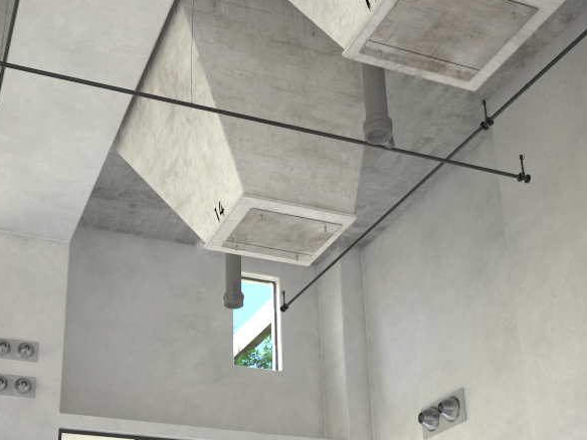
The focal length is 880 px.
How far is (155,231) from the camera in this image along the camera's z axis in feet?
47.9

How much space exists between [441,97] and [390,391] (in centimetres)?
455

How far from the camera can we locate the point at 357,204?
14136 mm

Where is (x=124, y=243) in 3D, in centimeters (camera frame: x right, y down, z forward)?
(-278, 38, 1451)

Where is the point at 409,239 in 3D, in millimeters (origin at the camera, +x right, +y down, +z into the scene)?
(1801, 326, 14069)

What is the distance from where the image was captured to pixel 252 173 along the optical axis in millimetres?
8597

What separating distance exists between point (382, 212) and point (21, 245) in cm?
563

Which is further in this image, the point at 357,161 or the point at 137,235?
the point at 137,235

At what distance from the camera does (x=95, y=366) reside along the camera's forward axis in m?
13.3

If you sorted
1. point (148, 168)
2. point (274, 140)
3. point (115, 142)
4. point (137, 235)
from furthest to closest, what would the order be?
1. point (137, 235)
2. point (115, 142)
3. point (148, 168)
4. point (274, 140)

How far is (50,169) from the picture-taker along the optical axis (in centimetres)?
1153

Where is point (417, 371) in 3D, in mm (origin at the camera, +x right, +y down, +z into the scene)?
(1846, 2238, 13080)

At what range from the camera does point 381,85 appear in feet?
24.6

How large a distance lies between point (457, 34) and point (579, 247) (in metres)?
3.88

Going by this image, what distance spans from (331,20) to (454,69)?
3.36 feet

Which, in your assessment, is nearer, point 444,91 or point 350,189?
point 350,189

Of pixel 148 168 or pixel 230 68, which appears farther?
pixel 148 168

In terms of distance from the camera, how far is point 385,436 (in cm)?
1353

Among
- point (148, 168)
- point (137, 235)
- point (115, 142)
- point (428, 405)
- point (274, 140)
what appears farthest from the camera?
point (137, 235)

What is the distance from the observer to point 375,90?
7.47 meters

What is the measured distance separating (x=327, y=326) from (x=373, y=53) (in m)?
8.70

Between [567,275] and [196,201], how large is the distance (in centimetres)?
411

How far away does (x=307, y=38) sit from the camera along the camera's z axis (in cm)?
971
